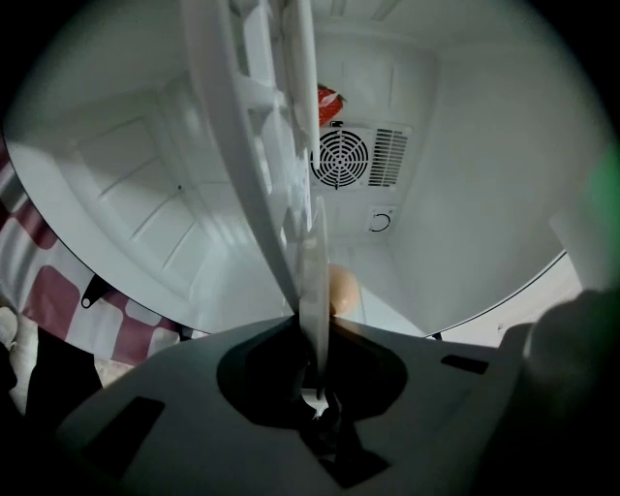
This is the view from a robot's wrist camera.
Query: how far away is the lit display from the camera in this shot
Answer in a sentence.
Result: The camera can't see the lit display from here.
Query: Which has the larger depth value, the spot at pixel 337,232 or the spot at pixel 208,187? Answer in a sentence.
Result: Between the spot at pixel 337,232 and the spot at pixel 208,187, the one lying at greater depth is the spot at pixel 337,232.
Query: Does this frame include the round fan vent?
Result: Yes.
